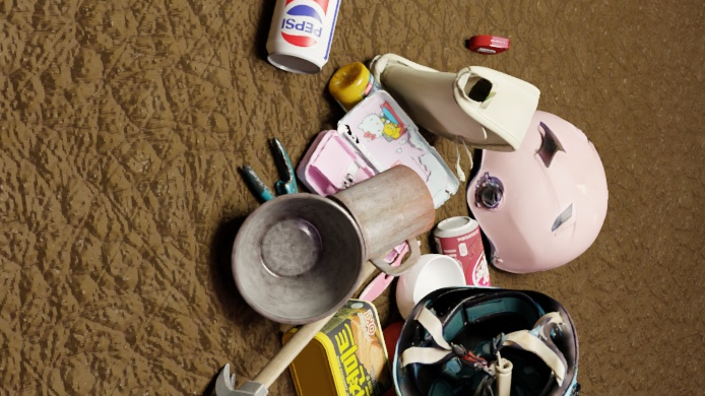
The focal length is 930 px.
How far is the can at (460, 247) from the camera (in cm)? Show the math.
Opposite edges: (454, 216), (470, 285)
Physical size parallel to the image plane ≈ 9.8 cm
Size in pixels = sqrt((470 - 454)^2 + (285 - 216)^2) = 71 px
Depth = focal length * physical size / size in pixels = 930 * 9.8 / 71 = 128.4 cm
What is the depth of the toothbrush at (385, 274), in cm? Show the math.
Opposite edges: (357, 298), (420, 243)
Physical size parallel to the image plane ≈ 10.9 cm
Size in pixels = sqrt((420 - 357)^2 + (298 - 243)^2) = 84 px
Depth = focal length * physical size / size in pixels = 930 * 10.9 / 84 = 120.7 cm
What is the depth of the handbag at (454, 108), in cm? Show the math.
Opposite edges: (369, 65), (533, 116)
Physical size parallel to the image plane ≈ 21.3 cm
Size in pixels = sqrt((533 - 369)^2 + (116 - 65)^2) = 172 px
Depth = focal length * physical size / size in pixels = 930 * 21.3 / 172 = 115.2 cm
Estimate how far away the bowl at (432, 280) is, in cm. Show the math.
Opposite edges: (395, 301), (461, 265)
Physical size parallel to the image plane ≈ 10.0 cm
Size in pixels = sqrt((461 - 395)^2 + (301 - 265)^2) = 75 px
Depth = focal length * physical size / size in pixels = 930 * 10.0 / 75 = 124.0 cm
